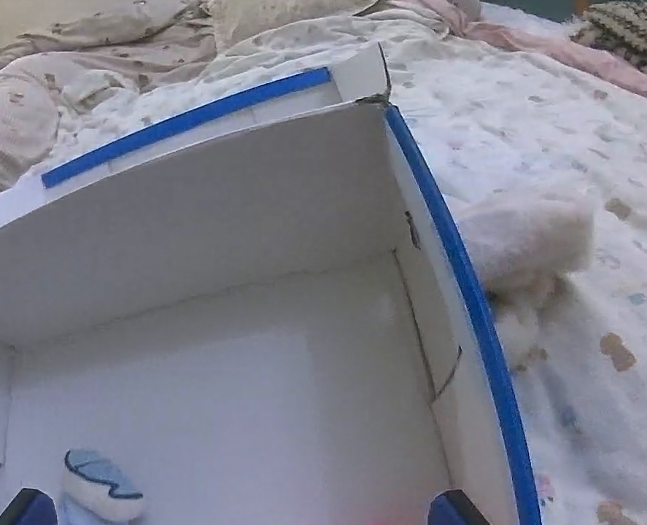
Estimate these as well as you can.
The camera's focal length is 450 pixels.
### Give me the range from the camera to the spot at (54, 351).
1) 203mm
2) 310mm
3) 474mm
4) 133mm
2)

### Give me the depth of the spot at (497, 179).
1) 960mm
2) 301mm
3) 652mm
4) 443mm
4)

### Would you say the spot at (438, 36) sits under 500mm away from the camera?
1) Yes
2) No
2)

